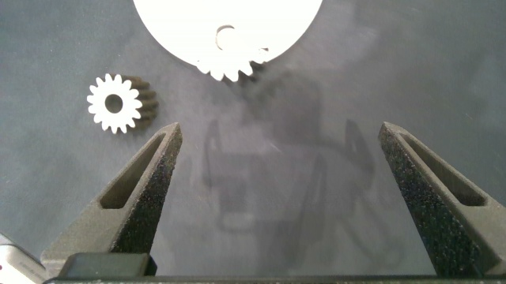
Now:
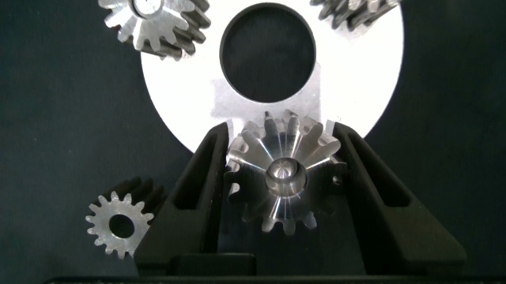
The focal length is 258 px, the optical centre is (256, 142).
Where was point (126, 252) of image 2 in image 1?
[118, 127]
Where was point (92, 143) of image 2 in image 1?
[94, 50]
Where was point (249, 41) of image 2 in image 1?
out of view
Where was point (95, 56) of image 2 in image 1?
out of view
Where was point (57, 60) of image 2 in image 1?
out of view
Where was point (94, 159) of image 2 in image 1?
[95, 64]
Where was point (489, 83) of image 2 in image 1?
out of view
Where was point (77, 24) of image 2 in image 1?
out of view
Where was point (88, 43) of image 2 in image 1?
out of view
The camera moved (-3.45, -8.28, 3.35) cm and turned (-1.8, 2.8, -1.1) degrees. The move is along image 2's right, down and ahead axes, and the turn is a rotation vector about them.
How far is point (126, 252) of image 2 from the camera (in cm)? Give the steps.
Same point in image 1: (118, 127)
Lens distortion: small
With the camera's turn undone = (118, 127) rotated by (1.8, -2.8, 1.1) degrees = (101, 115)
Disparity in y = 115 − 252 = -137 px
Pixels from centre = 115 − 142 = -27 px
Depth = (focal length × move down − pixels from centre × move ahead) / disparity = (258 × (-8.28) − (-27) × 3.35) / (-137) = (-2136.24 − (-90.45)) / (-137) = -2045.79 / (-137) = 14.9 cm
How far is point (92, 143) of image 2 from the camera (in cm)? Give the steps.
Same point in image 1: (94, 50)
Lens distortion: small
With the camera's turn undone = (94, 50) rotated by (1.8, -2.8, 1.1) degrees = (76, 34)
Disparity in y = 34 − 143 = -109 px
Pixels from centre = 34 − 142 = -108 px
Depth = (focal length × move down − pixels from centre × move ahead) / disparity = (258 × (-8.28) − (-108) × 3.35) / (-109) = (-2136.24 − (-361.8)) / (-109) = -1774.44 / (-109) = 16.3 cm
